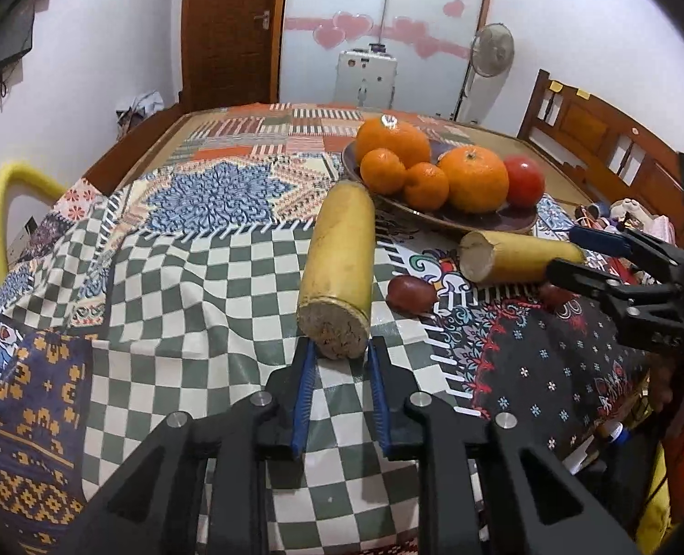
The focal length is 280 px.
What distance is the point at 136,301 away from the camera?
0.135 m

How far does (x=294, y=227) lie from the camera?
0.659ft

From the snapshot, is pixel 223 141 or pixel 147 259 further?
pixel 223 141

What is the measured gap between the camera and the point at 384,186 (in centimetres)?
18.4

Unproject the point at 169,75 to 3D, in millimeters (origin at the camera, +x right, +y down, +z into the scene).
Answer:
(-1563, -1810, 1684)

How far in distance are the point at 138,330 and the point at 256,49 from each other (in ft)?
8.856

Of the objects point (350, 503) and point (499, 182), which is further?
point (499, 182)

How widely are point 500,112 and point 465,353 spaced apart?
2.125 meters

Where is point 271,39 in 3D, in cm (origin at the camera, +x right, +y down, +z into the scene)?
(-62.3, -206.6, 173.4)

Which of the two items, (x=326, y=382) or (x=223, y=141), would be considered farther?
(x=223, y=141)

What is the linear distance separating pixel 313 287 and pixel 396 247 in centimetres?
9.5

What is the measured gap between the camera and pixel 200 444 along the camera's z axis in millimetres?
61

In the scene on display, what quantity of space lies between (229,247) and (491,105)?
7.316ft

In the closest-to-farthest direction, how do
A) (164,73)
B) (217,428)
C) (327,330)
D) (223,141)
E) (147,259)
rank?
(217,428) → (327,330) → (147,259) → (223,141) → (164,73)

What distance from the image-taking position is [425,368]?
0.131 m

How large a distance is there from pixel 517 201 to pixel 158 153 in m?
0.962

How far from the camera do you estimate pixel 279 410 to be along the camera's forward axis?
7.8cm

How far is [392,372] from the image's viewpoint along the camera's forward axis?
9.5 cm

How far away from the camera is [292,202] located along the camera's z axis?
22.4cm

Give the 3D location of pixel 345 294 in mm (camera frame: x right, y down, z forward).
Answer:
(2, 7, 114)

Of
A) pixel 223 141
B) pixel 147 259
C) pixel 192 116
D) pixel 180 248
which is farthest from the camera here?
pixel 192 116

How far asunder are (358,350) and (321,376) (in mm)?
21

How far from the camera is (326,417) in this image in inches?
4.33
